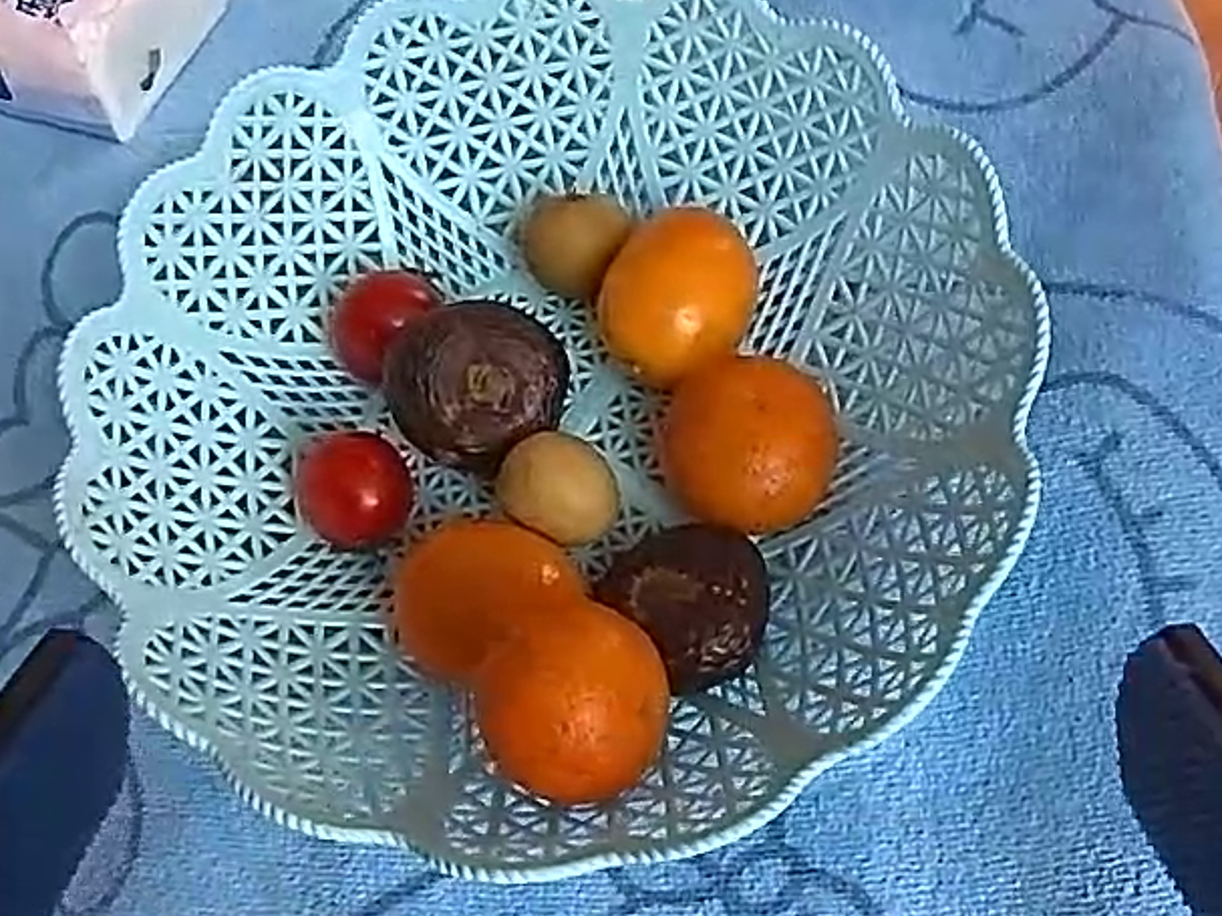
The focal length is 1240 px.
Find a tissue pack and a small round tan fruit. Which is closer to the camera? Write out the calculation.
Tissue pack: pixel (59, 17), depth ≈ 33.8 cm
Small round tan fruit: pixel (550, 490), depth ≈ 26.6 cm
Compare the depths: 26.6 < 33.8
Closer: small round tan fruit
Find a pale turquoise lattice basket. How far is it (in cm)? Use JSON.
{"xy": [462, 107], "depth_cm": 32.1}
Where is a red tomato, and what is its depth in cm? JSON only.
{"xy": [349, 472], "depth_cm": 27.9}
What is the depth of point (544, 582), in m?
0.25
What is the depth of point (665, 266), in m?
0.28
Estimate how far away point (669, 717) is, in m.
0.23
